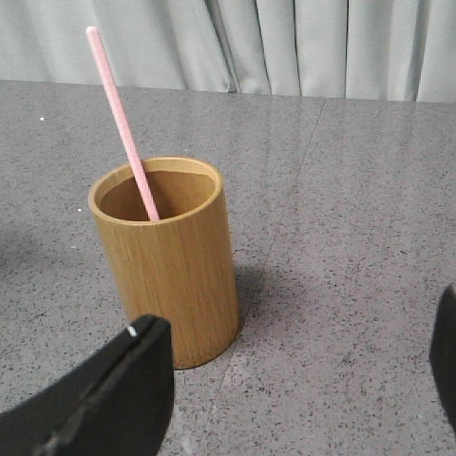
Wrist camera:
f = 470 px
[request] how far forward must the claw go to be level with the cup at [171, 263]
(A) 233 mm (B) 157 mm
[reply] B
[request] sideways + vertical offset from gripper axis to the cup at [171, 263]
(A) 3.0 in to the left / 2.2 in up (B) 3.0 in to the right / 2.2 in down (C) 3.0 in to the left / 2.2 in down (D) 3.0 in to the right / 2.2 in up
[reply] C
